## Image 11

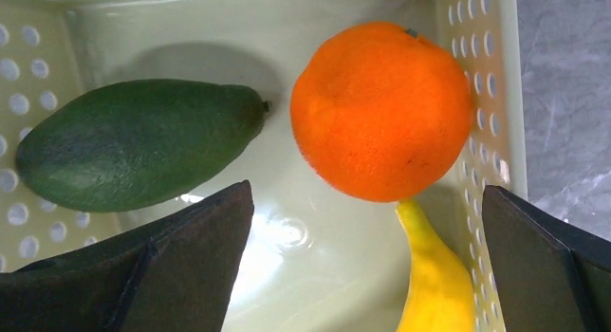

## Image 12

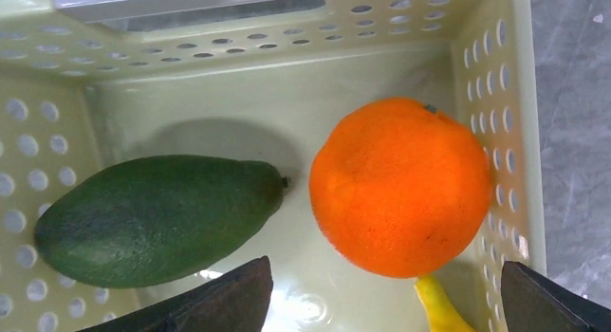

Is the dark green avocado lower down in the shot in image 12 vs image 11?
Yes
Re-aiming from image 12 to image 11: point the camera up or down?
Down
